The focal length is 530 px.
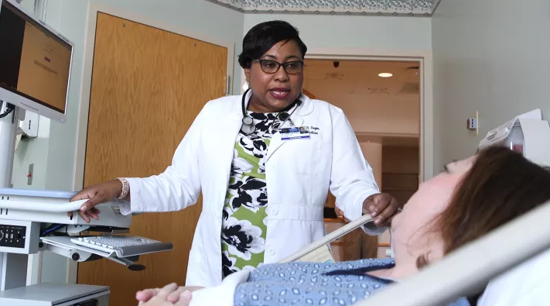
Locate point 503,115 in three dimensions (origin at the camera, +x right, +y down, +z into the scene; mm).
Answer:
(950, -157, 2182)

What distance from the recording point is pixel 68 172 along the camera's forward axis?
8.99ft

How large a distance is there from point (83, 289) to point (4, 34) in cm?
86

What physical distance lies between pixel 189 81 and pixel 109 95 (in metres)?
0.55

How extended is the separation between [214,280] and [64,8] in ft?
6.04

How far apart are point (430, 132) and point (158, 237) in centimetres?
184

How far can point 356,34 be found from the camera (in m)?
3.59

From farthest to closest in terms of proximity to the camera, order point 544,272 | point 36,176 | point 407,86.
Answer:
point 407,86 → point 36,176 → point 544,272

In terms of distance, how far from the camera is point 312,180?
5.79 ft

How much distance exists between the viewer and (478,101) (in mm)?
2526

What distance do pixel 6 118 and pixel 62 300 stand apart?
725mm

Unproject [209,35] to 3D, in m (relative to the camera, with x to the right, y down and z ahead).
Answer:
(-0.43, -0.77, 3.42)

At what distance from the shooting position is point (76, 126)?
9.15 ft

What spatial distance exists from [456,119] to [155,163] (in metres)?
1.73

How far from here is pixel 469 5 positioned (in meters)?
2.75

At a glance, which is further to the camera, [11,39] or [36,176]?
[36,176]

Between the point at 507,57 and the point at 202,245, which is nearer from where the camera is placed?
the point at 202,245

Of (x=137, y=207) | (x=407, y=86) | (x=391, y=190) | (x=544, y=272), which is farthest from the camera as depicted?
(x=391, y=190)

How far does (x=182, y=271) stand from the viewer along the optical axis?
315 centimetres

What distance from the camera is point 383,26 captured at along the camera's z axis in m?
3.58

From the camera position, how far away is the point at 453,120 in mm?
2942

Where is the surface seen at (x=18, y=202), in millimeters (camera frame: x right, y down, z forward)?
(-748, 144, 1531)

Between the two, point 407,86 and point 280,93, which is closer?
point 280,93
